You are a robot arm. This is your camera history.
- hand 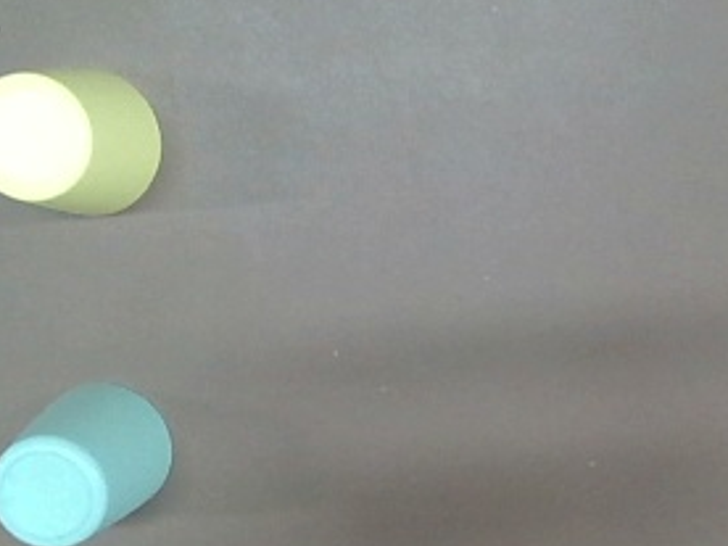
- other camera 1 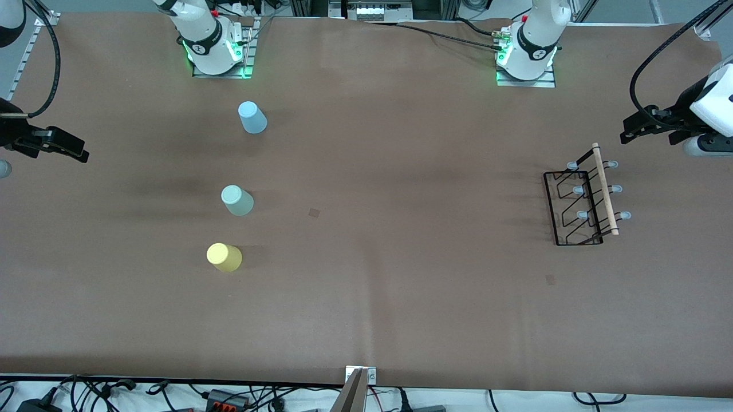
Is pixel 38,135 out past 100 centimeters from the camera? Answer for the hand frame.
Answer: No.
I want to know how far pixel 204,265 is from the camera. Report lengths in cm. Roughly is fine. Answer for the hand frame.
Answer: Roughly 56 centimeters.
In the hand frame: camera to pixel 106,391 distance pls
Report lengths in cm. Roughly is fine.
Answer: Roughly 56 centimeters.
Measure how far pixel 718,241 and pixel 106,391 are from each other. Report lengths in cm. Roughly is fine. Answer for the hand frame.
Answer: Roughly 34 centimeters.
